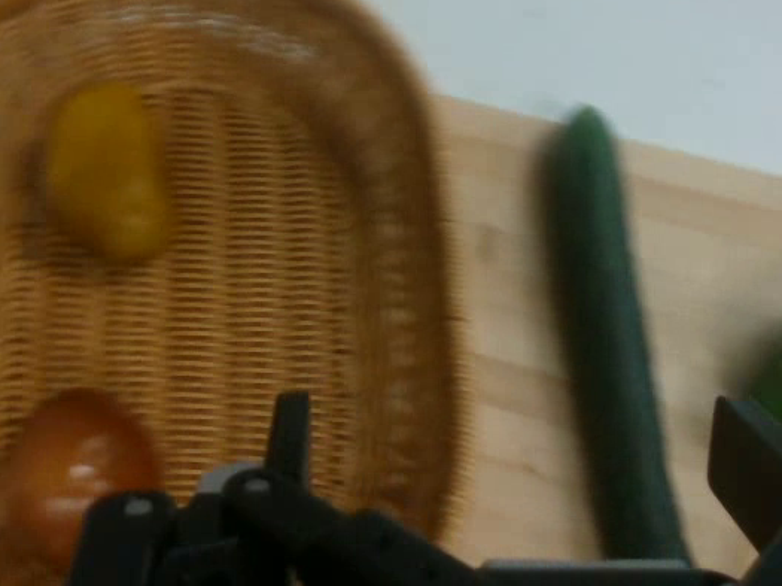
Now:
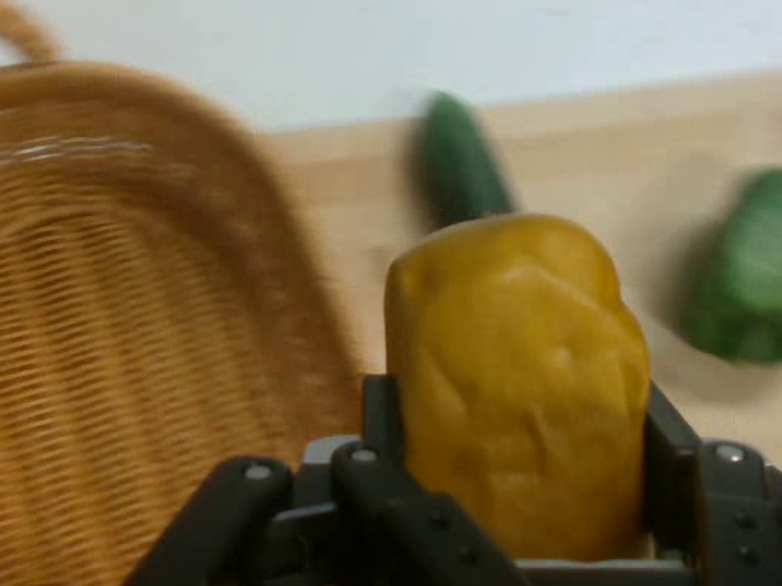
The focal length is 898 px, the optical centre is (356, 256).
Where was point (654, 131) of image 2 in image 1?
[777, 216]
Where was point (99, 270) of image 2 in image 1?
[233, 149]
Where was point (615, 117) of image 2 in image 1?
[746, 190]
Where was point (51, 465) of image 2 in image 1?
[126, 304]
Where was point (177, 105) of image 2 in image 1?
[362, 25]
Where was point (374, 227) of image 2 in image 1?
[489, 206]
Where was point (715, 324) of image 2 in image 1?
[781, 402]
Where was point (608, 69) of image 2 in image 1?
[753, 145]
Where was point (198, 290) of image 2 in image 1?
[312, 200]
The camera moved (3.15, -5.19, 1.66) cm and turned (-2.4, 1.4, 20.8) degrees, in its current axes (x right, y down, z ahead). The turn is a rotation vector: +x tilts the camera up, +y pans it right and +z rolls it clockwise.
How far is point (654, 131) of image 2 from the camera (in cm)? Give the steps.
Same point in image 1: (777, 216)
Lens distortion: small
Corrected for the turn = (777, 216) rotated by (2.4, -1.4, -20.8) degrees = (705, 37)
Parallax in y = 37 - 131 = -94 px
Pixels from centre = 37 - 256 = -219 px
Depth = (focal length * move down - pixels from centre * move ahead) / parallax = (898 * (-5.19) - (-219) * 1.66) / (-94) = (-4660.62 - (-363.54)) / (-94) = -4297.08 / (-94) = 45.7 cm
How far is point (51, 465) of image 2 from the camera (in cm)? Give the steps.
Same point in image 1: (126, 304)
Lens distortion: small
Corrected for the turn = (126, 304) rotated by (2.4, -1.4, -20.8) degrees = (129, 350)
Parallax in y = 350 - 465 = -115 px
Pixels from centre = 350 - 256 = 94 px
Depth = (focal length * move down - pixels from centre * move ahead) / parallax = (898 * (-5.19) - 94 * 1.66) / (-115) = (-4660.62 - 156.04) / (-115) = -4816.66 / (-115) = 41.9 cm
